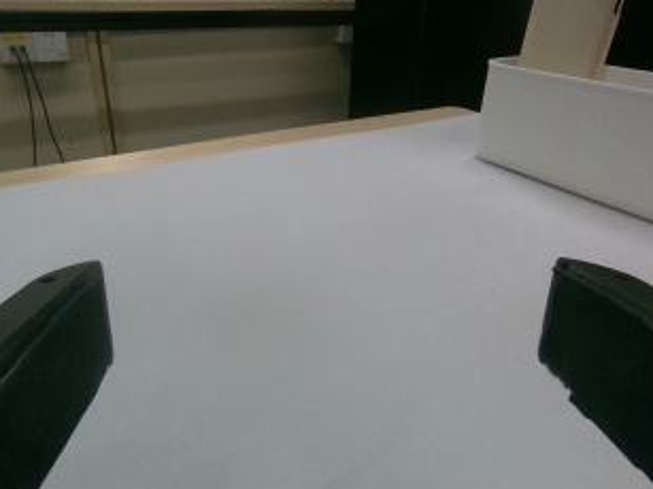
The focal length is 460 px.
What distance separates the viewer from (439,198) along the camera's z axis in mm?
403

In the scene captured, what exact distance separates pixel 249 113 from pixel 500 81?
54.34 inches

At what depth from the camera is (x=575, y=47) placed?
453mm

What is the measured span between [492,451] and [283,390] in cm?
9.0

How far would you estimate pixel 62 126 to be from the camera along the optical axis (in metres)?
1.308

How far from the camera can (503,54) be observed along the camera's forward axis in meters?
1.242

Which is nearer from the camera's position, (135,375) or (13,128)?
(135,375)

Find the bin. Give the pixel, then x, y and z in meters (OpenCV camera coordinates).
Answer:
(617, 143), at (0.228, -0.080, 0.388)

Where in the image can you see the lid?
(575, 28)

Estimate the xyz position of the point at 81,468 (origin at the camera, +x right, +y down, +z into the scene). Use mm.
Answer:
(-93, 85, 164)

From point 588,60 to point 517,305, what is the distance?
0.301m

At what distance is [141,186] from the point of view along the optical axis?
37.2cm

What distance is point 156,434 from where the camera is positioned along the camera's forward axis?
18.0 centimetres

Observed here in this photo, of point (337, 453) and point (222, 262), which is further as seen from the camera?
point (222, 262)

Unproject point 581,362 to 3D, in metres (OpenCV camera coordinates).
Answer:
(0.047, 0.022, 0.090)

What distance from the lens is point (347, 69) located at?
188.8cm

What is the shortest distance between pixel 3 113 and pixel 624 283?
4.917 ft

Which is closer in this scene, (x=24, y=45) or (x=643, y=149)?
(x=643, y=149)

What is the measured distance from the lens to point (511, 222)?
375 mm
